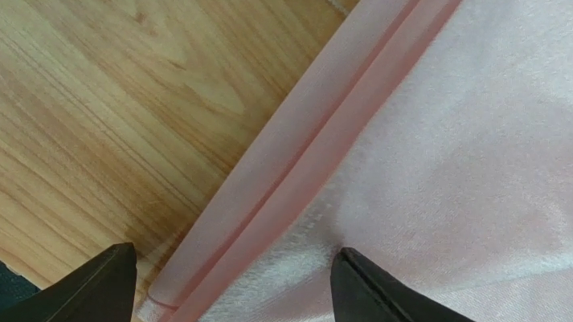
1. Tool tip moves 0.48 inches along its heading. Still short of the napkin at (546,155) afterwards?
yes
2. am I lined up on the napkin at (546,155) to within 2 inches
no
